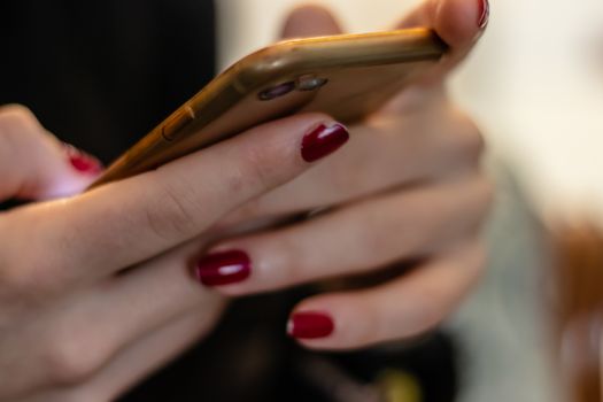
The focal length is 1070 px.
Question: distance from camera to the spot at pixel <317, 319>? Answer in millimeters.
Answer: 343

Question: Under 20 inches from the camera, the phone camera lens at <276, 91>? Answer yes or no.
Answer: yes

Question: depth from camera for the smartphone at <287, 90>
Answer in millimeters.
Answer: 259

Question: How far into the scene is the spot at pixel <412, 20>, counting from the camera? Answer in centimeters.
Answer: 32.1

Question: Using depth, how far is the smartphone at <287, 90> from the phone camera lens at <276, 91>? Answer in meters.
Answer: 0.004

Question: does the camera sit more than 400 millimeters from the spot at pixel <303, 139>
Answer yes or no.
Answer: no

